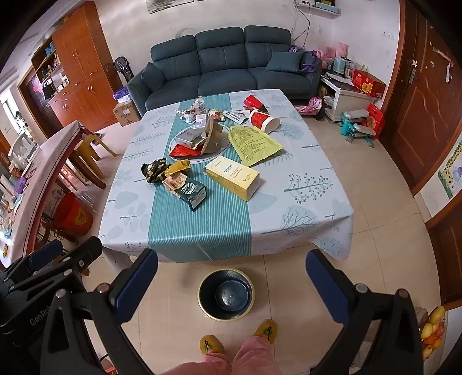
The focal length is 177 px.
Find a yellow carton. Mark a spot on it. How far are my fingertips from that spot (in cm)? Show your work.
Where the fingertips would meet: at (233, 247), depth ≈ 12.9 cm
Yellow carton: at (234, 176), depth ≈ 37.1 cm
Forward = object depth - fingertip depth = 37.1 - 12.9 = 24.2 cm
Right of the fingertips ≈ 0.5 cm
Down from the fingertips ≈ -8.3 cm
Distance = sqrt(forward^2 + right^2 + down^2) = sqrt(24.2^2 + 0.5^2 + (-8.3)^2) = 25.6 cm
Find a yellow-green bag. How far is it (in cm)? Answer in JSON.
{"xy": [254, 141], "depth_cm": 45.4}
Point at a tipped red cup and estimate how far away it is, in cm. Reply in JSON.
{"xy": [264, 120], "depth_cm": 47.0}
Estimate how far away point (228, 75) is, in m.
1.537
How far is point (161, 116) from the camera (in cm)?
65.4
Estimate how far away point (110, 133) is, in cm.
197.7
